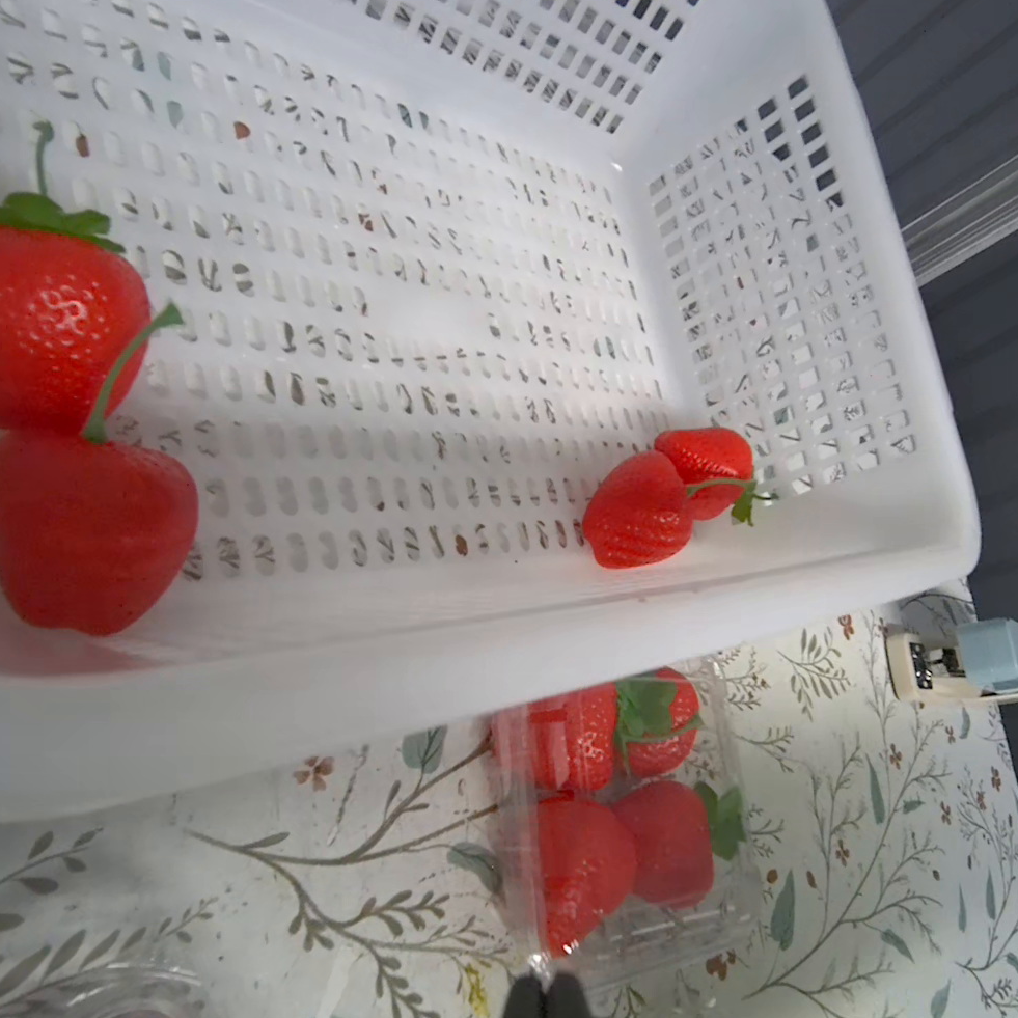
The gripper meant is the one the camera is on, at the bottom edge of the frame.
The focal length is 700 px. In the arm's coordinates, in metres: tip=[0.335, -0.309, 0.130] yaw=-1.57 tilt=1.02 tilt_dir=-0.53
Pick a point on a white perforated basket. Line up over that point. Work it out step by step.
White perforated basket: pixel (300, 685)
Where the gripper would land: (260, 957)
Gap right in the image ≈ -0.035 m (measured in the arm's xy plane; from this camera angle, the point appears right of the landing spot)
Gap up in the image ≈ 0.039 m
Image right, in the arm's axes = (cos(yaw), sin(yaw)) = (cos(-1.57), sin(-1.57)) = (0.001, -1.000)
Image up, in the arm's axes = (-sin(yaw), cos(yaw)) = (1.000, 0.001)
Move = gap right × image right + gap up × image up = -0.035 × (0.001, -1.000) + 0.039 × (1.000, 0.001) = (0.039, 0.035) m
New position = tip + move = (0.335, -0.309) + (0.039, 0.035) = (0.374, -0.274) m
Distance to move = √(0.039² + 0.035²) = 0.052 m
Already lined up (within 0.02 m)? 0.052 ≥ 0.02, so no
